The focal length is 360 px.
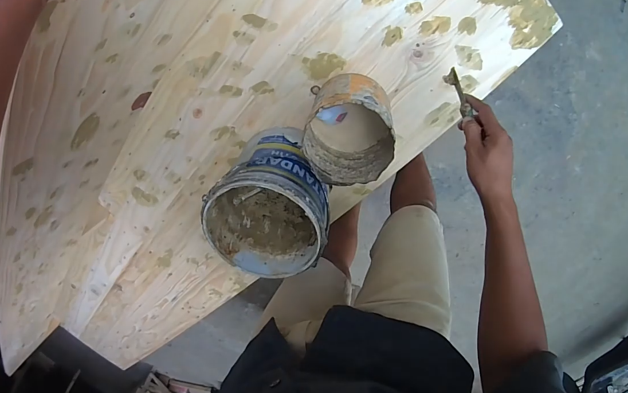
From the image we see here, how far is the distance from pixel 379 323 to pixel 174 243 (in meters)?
0.551

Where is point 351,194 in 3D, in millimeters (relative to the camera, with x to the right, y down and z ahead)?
(71, -4, 664)

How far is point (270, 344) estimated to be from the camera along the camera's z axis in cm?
46.8

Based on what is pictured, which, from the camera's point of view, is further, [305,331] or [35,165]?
[305,331]

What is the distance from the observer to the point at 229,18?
506mm

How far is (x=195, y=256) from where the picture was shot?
81.4cm

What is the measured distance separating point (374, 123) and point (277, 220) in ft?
0.811

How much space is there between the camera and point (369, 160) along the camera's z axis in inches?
21.27

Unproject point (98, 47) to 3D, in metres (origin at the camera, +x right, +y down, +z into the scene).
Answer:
(-0.201, -0.142, 0.271)

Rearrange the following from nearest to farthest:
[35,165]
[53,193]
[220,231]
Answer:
[35,165], [53,193], [220,231]

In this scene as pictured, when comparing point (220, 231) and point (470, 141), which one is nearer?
point (470, 141)

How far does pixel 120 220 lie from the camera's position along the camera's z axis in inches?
31.17

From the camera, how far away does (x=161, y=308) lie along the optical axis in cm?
98.2

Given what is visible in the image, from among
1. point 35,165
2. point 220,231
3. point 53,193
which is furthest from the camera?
point 220,231

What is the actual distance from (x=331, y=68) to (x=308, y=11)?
98mm

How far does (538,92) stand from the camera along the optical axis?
0.935m

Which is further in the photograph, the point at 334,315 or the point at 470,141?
the point at 334,315

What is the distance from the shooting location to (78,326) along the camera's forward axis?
47.33 inches

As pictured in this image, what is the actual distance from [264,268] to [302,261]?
0.206ft

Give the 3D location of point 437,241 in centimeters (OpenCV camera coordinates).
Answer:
(21.5, 7.8, 59.2)

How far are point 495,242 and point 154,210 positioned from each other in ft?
2.252

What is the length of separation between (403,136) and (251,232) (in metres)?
0.309

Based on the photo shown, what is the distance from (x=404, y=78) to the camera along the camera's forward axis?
0.530 metres
